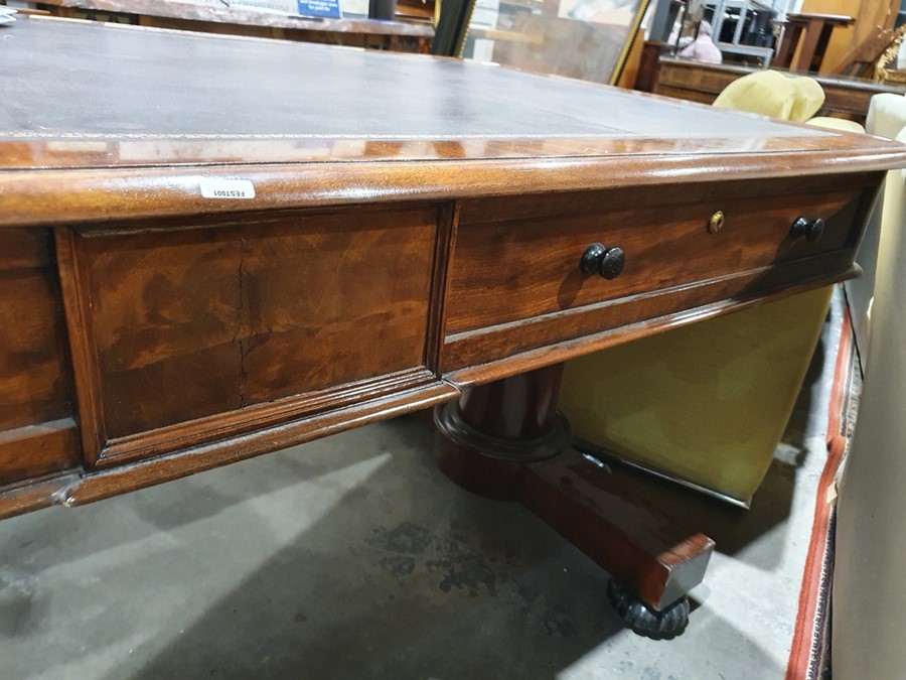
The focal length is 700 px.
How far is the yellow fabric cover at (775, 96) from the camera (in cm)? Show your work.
Opposite edges: (726, 85), (823, 104)
Real size ≈ 17.4 cm
Size in pixels = √((823 − 726)² + (104 − 85)²) = 99 px
Distance from the camera = focal length × real size / size in pixels = 700 × 17.4 / 99 = 123.0 cm
